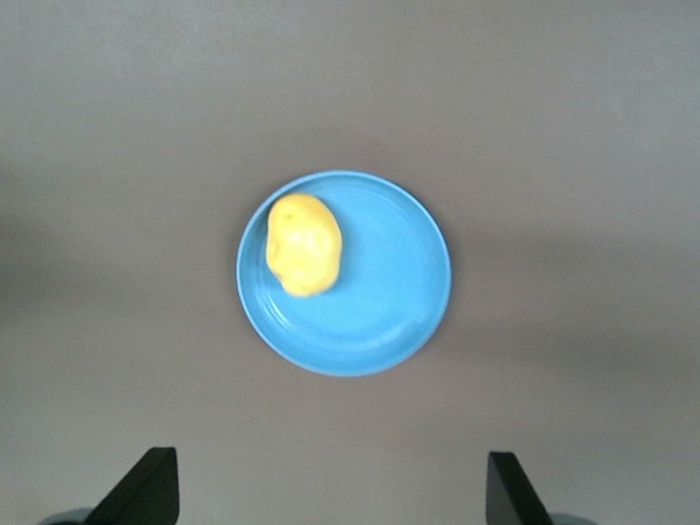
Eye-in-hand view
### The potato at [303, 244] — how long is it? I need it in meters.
Roughly 0.092 m

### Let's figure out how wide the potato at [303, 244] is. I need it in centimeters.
Roughly 6.5 cm

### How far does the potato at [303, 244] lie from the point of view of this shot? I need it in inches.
Roughly 17.8 in

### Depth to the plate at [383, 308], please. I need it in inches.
Roughly 20.4 in

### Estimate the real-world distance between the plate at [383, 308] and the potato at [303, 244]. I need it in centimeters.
Roughly 11.3 cm

